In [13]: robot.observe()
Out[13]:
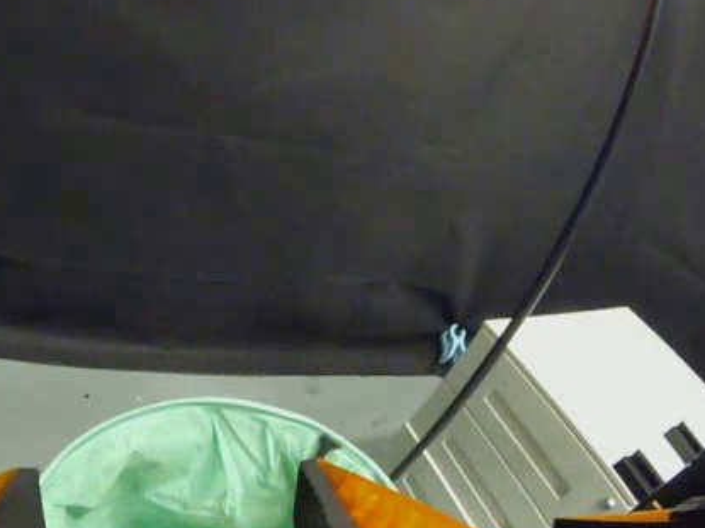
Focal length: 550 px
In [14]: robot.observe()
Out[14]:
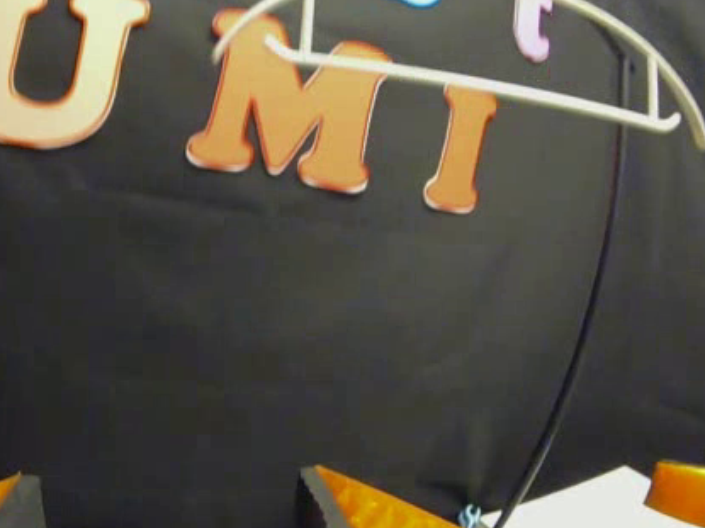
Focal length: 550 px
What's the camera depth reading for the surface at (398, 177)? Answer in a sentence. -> The surface at (398, 177) appears at a camera distance of 89.9 cm.
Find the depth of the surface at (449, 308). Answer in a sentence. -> The distance from the camera to the surface at (449, 308) is 99.4 cm.
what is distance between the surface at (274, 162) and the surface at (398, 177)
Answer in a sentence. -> The vector from the surface at (274, 162) to the surface at (398, 177) has a length of 22.4 cm.
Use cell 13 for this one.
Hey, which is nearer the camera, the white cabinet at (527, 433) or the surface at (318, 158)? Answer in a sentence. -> The white cabinet at (527, 433) and the surface at (318, 158) differ in depth, and the closer of them is the white cabinet at (527, 433).
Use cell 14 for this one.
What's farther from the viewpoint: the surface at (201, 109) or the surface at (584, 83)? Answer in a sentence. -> Between the surface at (201, 109) and the surface at (584, 83), the more distant from the lens is the surface at (584, 83).
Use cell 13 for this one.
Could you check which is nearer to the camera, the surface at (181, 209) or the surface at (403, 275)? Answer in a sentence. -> Of the surface at (403, 275) and the surface at (181, 209), the one nearer the lens is the surface at (181, 209).
